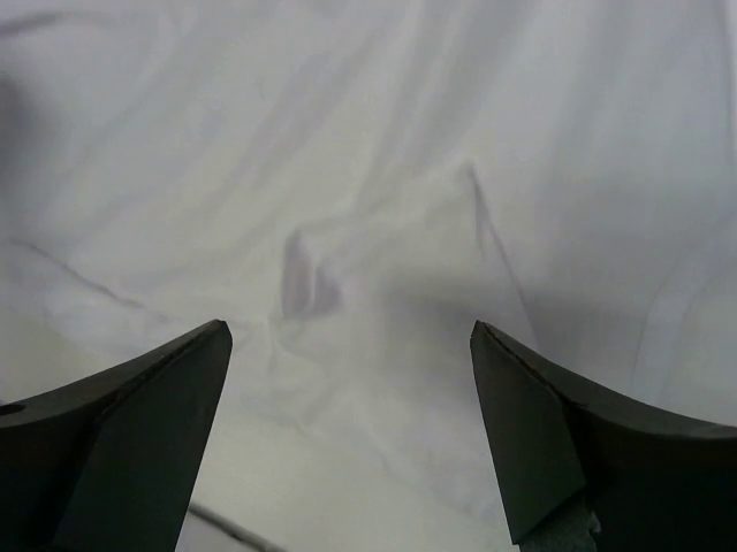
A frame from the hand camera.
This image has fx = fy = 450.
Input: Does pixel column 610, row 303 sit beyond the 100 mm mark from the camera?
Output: yes
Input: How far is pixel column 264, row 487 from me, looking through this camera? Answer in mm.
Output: approximately 381 mm
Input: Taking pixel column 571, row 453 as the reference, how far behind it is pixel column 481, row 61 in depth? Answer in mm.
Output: approximately 139 mm
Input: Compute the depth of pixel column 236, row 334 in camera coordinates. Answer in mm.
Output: approximately 340 mm
